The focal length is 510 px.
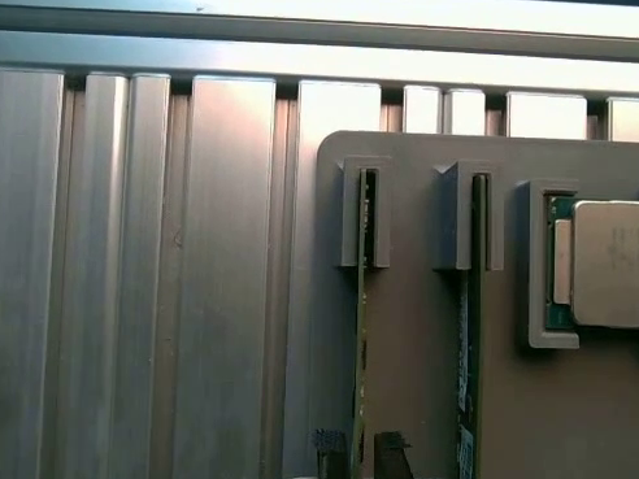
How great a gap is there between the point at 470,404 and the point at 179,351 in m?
0.104

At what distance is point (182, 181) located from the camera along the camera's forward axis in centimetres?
19.3

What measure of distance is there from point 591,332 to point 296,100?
0.139 meters

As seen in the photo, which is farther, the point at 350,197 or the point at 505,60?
the point at 505,60

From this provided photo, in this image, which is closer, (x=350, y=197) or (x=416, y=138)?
(x=350, y=197)

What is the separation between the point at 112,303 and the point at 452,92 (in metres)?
0.150

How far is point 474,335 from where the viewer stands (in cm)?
16.3

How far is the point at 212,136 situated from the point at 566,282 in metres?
0.137

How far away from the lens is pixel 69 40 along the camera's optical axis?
0.196 m

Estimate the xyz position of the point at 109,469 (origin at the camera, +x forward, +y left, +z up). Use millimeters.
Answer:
(185, 76, -84)

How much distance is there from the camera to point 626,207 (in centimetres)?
16.9

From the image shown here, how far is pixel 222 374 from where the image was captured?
0.187 meters

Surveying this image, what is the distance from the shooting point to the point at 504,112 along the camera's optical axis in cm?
19.7

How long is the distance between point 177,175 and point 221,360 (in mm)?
70

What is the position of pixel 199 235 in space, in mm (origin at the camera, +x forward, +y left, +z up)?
(191, 44, 1)

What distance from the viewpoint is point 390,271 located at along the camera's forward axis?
0.601 ft

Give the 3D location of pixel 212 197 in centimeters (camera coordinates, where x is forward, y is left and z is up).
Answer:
(19.2, 4.0, 1.5)

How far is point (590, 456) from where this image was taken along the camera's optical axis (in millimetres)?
178

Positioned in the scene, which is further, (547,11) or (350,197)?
(547,11)

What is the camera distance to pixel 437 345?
0.181m

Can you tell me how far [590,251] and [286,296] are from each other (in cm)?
10.7
